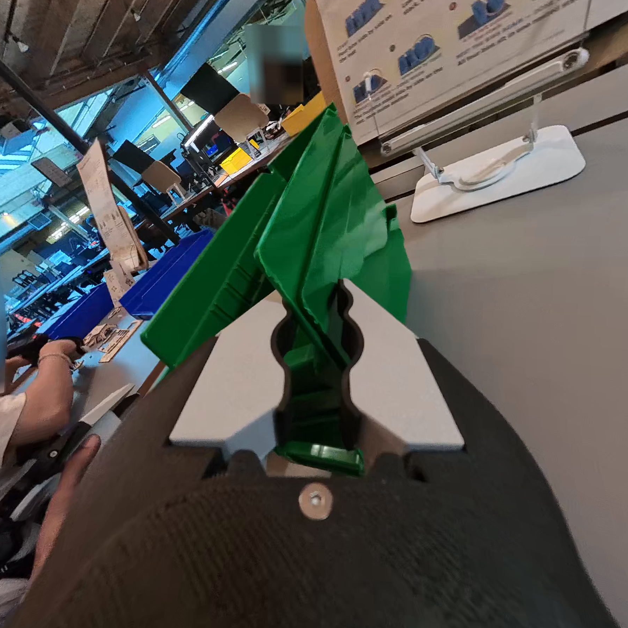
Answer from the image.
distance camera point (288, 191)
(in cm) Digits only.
14.5
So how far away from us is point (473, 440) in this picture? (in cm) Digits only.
6.4
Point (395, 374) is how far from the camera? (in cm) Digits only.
8.1
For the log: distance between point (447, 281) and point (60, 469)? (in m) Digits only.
0.488
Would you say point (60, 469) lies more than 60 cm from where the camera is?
No.
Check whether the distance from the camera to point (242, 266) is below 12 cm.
No.
